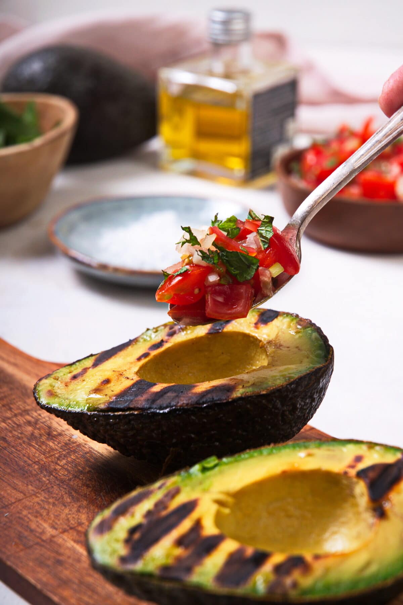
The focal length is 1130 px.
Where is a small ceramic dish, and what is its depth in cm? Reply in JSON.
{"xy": [132, 235], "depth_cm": 65.9}
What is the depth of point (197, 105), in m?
0.744
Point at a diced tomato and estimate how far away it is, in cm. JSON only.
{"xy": [183, 286], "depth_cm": 46.4}
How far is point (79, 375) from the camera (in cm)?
46.0
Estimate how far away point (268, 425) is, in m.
0.443
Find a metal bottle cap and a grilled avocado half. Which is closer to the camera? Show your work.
Metal bottle cap: at (229, 26), depth ~ 72.8 cm
Grilled avocado half: at (195, 387), depth ~ 44.1 cm
Compare the depths: 44.1 < 72.8
Answer: grilled avocado half
